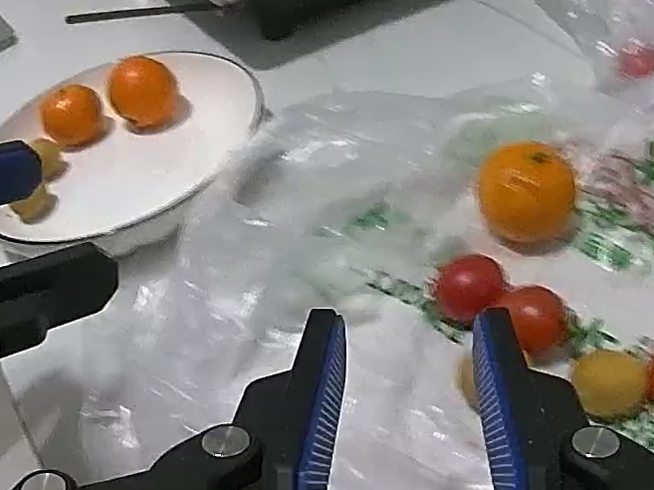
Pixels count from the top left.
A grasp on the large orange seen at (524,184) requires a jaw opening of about 42 mm.
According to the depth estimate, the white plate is 306 mm from the camera.
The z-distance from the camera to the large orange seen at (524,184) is 250 mm.
